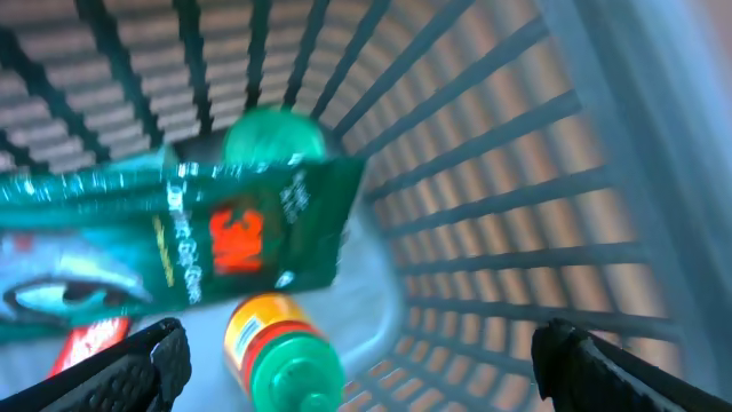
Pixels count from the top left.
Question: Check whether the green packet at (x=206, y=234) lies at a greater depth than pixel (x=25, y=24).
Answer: Yes.

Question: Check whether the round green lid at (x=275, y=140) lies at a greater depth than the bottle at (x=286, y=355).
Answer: Yes.

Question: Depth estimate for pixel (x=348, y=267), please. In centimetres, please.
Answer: 33.0 centimetres.

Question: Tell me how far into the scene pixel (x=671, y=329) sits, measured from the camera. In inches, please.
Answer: 6.1 inches.

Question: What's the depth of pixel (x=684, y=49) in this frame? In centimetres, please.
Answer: 12.5 centimetres.

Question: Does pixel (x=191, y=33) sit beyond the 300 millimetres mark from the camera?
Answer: No.

